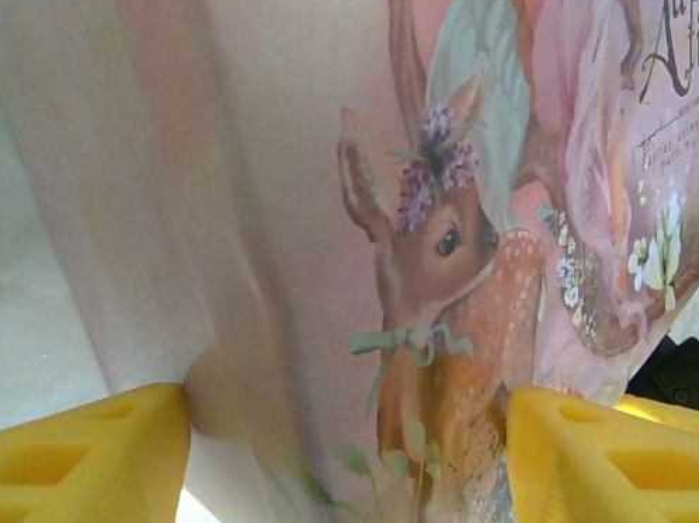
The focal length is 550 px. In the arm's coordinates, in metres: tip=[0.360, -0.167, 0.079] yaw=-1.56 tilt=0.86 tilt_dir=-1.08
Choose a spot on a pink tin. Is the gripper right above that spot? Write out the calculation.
Pink tin: pixel (309, 125)
Where the gripper would land: (344, 414)
Offset right in the picture ≈ -0.026 m
Offset up in the picture ≈ 0.046 m
Picture right, in the arm's axes = (cos(yaw), sin(yaw)) = (cos(-1.56), sin(-1.56)) = (0.011, -1.000)
Picture up, in the arm's axes = (-sin(yaw), cos(yaw)) = (1.000, 0.011)
Move = offset right × picture right + offset up × picture up = -0.026 × (0.011, -1.000) + 0.046 × (1.000, 0.011) = (0.046, 0.027) m
New position = tip + move = (0.360, -0.167) + (0.046, 0.027) = (0.406, -0.140) m
Length of the move = √(0.046² + 0.027²) = 0.053 m
Lined up (within 0.02 m)? 0.053 ≥ 0.02, so no
